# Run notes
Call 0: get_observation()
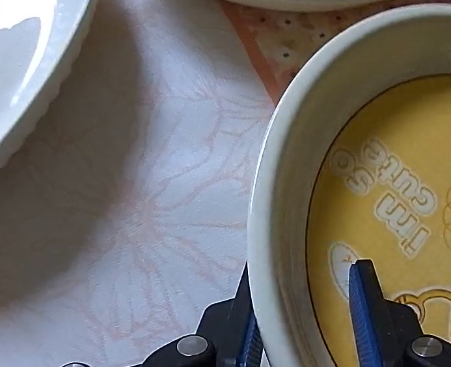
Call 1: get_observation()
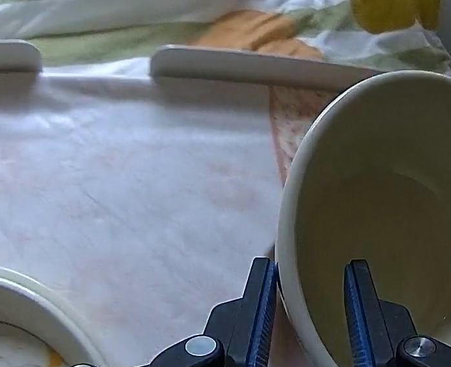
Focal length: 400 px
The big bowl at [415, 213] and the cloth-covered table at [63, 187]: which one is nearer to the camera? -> big bowl
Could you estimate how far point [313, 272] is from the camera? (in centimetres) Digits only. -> 13.1
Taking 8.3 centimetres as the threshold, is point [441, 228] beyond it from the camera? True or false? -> true
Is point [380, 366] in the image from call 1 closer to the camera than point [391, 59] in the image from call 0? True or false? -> true
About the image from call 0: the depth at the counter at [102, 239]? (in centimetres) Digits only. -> 14.7
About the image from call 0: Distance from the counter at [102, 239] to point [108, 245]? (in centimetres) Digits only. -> 0.3
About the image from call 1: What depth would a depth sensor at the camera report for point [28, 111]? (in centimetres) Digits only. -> 32.1
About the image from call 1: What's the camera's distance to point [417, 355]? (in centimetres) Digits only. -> 6.9
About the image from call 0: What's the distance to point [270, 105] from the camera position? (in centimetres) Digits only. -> 16.0
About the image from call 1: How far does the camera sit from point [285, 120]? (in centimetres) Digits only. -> 37.8
